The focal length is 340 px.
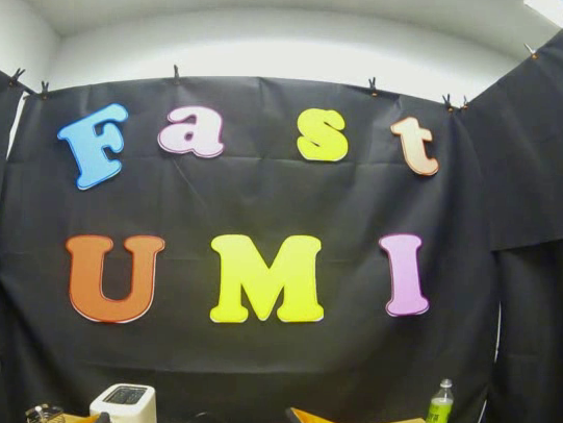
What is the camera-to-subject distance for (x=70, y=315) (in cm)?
84.1

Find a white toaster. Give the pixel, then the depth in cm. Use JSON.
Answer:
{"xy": [124, 408], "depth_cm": 51.4}

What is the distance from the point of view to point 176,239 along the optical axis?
1.019m

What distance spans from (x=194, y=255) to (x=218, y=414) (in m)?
0.583

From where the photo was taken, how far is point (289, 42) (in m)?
1.810

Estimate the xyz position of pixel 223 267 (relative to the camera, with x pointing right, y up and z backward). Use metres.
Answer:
(-0.182, -0.198, -1.018)

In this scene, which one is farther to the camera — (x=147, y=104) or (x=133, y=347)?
(x=147, y=104)

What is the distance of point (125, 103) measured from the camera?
1.127 m

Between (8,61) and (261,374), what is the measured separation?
2277 millimetres

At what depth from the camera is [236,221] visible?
1085 mm

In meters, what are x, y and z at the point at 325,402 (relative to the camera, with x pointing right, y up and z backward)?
(0.175, -0.669, -0.894)

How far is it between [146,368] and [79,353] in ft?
0.751

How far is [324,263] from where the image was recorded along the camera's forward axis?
3.545 ft

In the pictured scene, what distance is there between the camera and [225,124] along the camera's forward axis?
118.5 cm

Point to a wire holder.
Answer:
(44, 417)

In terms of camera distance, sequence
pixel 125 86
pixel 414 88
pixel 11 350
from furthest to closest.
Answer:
pixel 414 88, pixel 125 86, pixel 11 350

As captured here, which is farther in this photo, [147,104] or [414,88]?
[414,88]

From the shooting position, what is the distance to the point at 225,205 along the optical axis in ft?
3.587

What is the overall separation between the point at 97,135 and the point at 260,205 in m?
0.658
